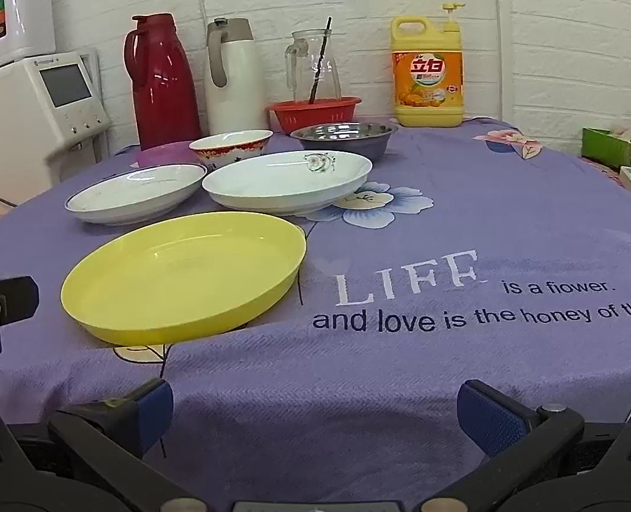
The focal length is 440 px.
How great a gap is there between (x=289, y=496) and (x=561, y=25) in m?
1.101

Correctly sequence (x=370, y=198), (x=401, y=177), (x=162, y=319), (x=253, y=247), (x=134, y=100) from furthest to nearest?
1. (x=134, y=100)
2. (x=401, y=177)
3. (x=370, y=198)
4. (x=253, y=247)
5. (x=162, y=319)

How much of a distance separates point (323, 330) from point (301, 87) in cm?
70.6

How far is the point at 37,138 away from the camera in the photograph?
788 mm

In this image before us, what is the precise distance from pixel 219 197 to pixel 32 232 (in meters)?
0.273

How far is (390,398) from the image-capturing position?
191 mm

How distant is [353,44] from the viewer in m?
0.911

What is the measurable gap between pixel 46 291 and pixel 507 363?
0.347 metres

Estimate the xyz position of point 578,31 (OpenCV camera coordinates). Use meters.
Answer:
(0.630, -0.549, 0.832)

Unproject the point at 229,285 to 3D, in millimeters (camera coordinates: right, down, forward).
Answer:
(-59, 20, 303)

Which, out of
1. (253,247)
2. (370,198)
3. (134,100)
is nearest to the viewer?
(253,247)

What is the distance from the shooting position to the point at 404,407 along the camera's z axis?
18.8 centimetres

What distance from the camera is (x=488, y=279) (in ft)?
0.910

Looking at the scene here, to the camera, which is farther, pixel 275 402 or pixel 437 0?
pixel 437 0

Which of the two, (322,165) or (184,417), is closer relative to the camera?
(184,417)

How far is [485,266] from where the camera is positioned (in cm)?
29.2

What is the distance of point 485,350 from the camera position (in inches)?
8.41

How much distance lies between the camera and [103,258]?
34.1 cm

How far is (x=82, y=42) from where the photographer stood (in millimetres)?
918

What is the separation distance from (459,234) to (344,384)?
19.7 cm

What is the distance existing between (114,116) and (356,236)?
903mm

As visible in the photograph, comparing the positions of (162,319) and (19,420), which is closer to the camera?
(19,420)

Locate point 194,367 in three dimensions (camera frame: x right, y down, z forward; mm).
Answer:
(-61, 56, 213)
